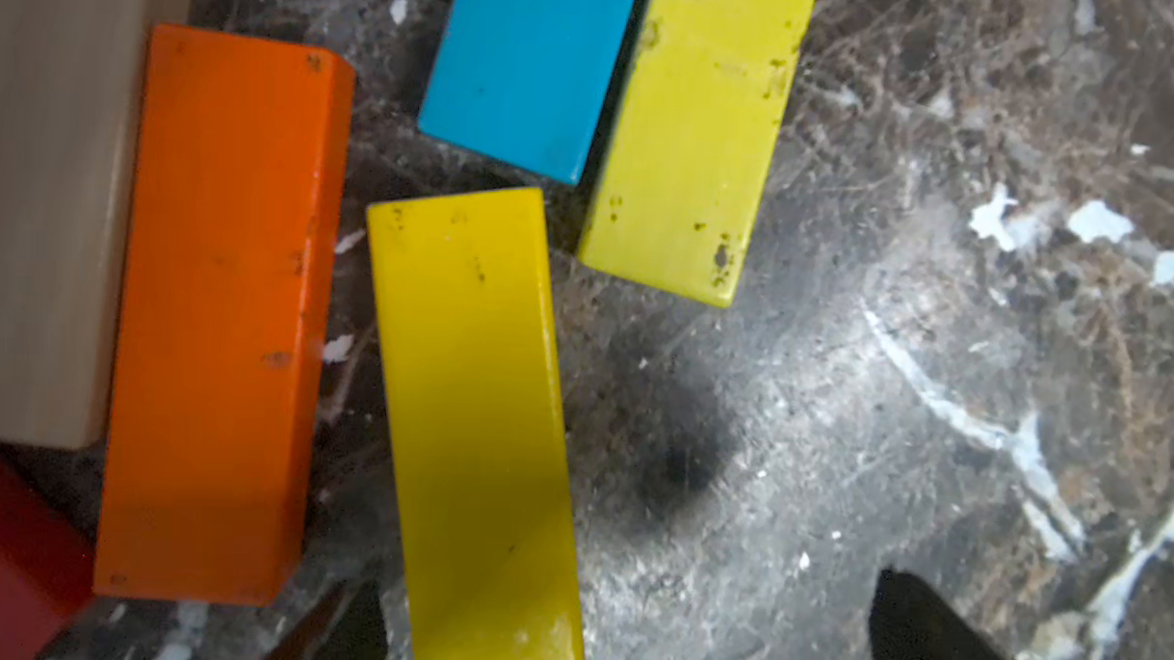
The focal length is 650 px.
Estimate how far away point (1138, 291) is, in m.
0.141
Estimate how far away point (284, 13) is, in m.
0.122
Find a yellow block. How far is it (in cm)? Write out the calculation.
Location: (479, 457)
Endpoints: (395, 478), (568, 461)
Span in pixels = √((568 - 395)² + (478 - 461)²) = 174 px
Physical span ≈ 3.0 cm
Distance from the camera = focal length · physical span / span in pixels = 650 · 3.0 / 174 = 11.2 cm
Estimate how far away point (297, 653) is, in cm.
7.7
